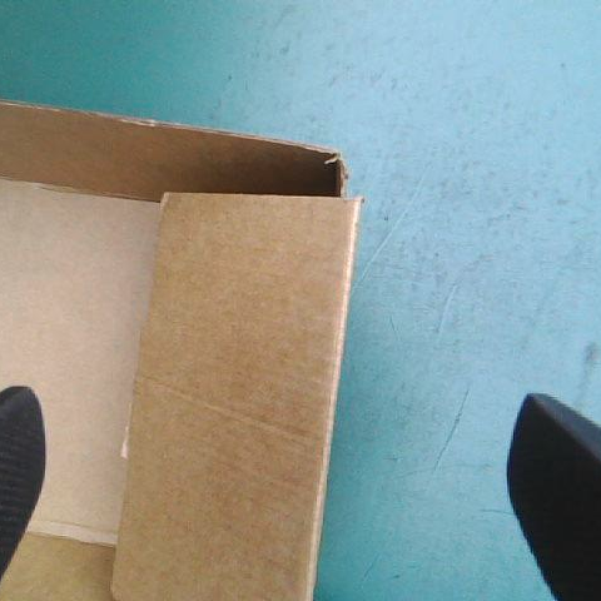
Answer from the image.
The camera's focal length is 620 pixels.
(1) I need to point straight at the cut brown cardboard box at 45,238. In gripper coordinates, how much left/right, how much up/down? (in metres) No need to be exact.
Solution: It's 0.12 metres to the left and 0.03 metres down.
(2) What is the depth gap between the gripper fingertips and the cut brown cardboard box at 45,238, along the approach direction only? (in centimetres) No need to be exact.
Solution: About 22 centimetres along the axis.
